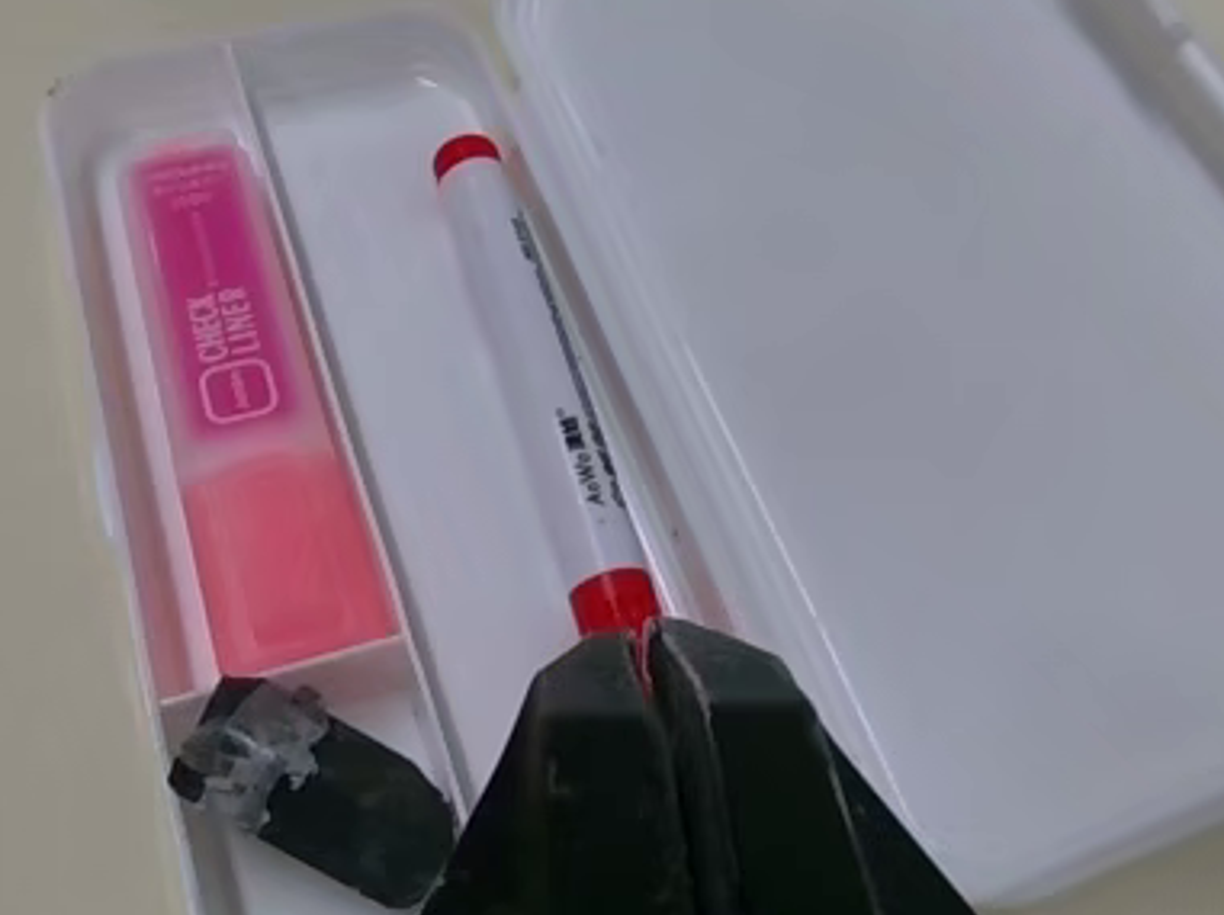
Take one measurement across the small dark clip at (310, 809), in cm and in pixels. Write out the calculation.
Physical span ~ 1.9 cm
Endpoints: (285, 855), (353, 731)
Span in the image = sqrt((353 - 285)**2 + (855 - 731)**2) = 141 px
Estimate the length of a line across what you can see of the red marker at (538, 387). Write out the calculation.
Physical span ~ 1.3 cm
Endpoints: (505, 398), (582, 374)
Span in the image = sqrt((582 - 505)**2 + (398 - 374)**2) = 81 px
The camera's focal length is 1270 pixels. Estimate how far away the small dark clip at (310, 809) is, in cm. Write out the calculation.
Distance = focal length * physical span / span in the image = 1270 * 1.9 / 141 = 17.1 cm
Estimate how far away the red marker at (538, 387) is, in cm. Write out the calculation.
Distance = focal length * physical span / span in the image = 1270 * 1.3 / 81 = 20.4 cm
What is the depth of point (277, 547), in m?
0.190
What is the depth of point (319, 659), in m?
0.181
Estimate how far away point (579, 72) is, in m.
0.241
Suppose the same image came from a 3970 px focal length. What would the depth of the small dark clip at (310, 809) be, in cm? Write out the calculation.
Distance = focal length * physical span / span in the image = 3970 * 1.9 / 141 = 53.5 cm
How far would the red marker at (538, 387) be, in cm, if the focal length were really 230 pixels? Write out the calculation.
Distance = focal length * physical span / span in the image = 230 * 1.3 / 81 = 3.7 cm
